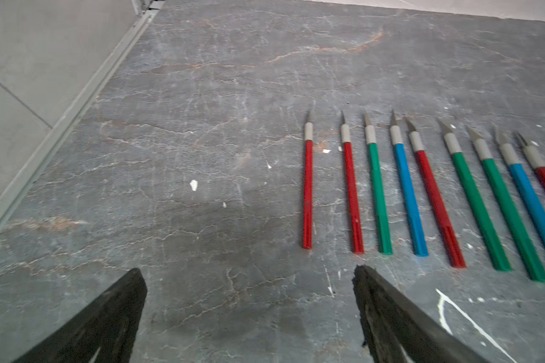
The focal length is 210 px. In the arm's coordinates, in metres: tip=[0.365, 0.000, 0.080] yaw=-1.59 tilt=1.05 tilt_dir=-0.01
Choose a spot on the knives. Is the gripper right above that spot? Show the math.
Knives: pixel (410, 199)
Where the gripper would land: (252, 296)
Gap right in the picture ≈ 0.131 m
Gap up in the picture ≈ 0.064 m
Picture right, in the arm's axes = (cos(yaw), sin(yaw)) = (cos(-1.59), sin(-1.59)) = (-0.019, -1.000)
Picture up, in the arm's axes = (-sin(yaw), cos(yaw)) = (1.000, -0.019)
Move = gap right · picture right + gap up · picture up = 0.131 · (-0.019, -1.000) + 0.064 · (1.000, -0.019) = (0.062, -0.132) m
Target = tip + move = (0.365, 0.000) + (0.062, -0.132) = (0.427, -0.132) m
Distance to move = √(0.062² + (-0.132)²) = 0.146 m
Lined up (within 0.02 m)? 0.146 ≥ 0.02, so no
